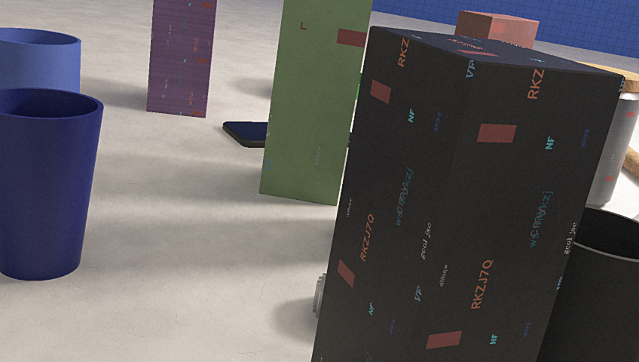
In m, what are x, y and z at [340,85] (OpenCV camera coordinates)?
(0.017, -0.077, 0.513)

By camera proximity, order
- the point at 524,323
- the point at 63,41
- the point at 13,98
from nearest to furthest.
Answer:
the point at 524,323 → the point at 13,98 → the point at 63,41

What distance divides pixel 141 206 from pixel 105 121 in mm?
227

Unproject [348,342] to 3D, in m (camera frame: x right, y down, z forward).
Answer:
(0.013, 0.072, 0.285)

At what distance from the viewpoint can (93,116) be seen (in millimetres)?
347

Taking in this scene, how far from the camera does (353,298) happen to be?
0.923 ft

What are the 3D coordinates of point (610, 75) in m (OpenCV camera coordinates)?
(0.106, -0.038, 0.232)

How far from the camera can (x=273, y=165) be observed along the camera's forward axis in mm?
538

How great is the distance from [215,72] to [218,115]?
0.267 m

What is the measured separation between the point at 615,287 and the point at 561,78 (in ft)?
0.381

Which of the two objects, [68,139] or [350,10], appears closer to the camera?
[68,139]

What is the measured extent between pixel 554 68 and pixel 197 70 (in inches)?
21.97

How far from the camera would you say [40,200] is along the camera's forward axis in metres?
0.345

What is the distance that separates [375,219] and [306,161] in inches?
10.86

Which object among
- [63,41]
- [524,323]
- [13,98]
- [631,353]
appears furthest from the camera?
[63,41]

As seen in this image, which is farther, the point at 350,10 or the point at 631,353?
the point at 350,10

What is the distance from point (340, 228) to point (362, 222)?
0.069ft

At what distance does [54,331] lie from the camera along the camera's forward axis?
0.325m

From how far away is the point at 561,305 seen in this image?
0.299 m

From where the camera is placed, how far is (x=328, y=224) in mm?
509

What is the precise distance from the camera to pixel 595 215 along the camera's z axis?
34.5 cm

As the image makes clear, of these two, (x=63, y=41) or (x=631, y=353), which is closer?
(x=631, y=353)

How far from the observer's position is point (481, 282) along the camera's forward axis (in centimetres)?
24.4
